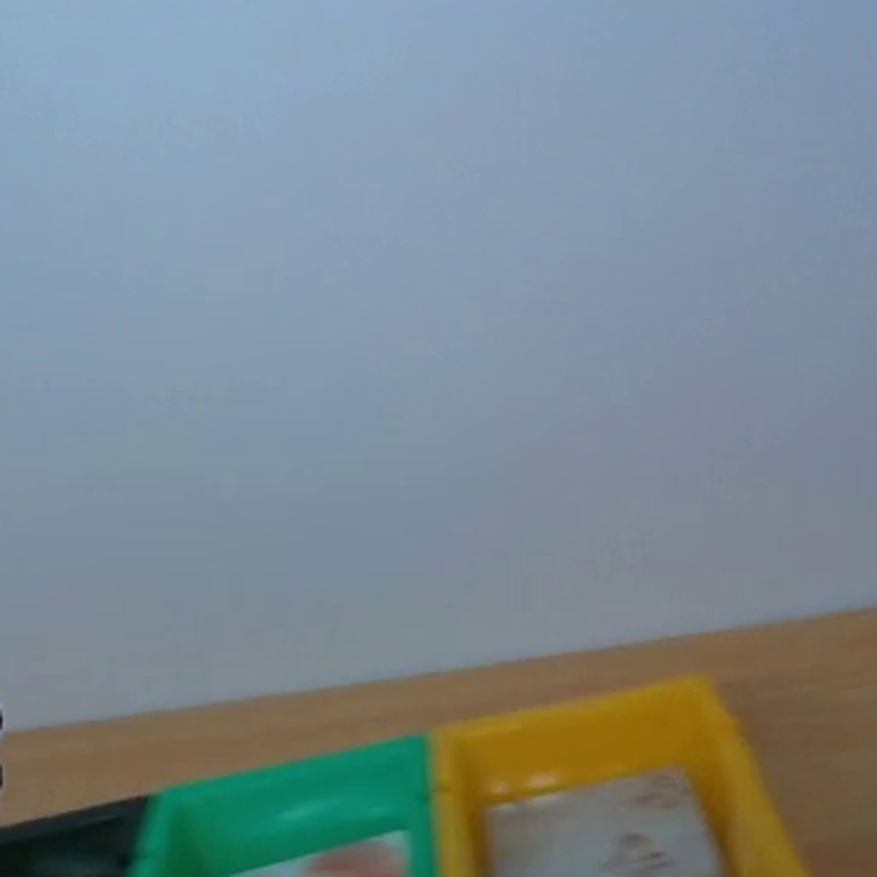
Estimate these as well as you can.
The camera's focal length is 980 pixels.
**Check the wrist cam and decide if the hand goes up or down to aim at the yellow bin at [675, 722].**
Down

**The yellow bin, left of the hand or right of it?**
Right

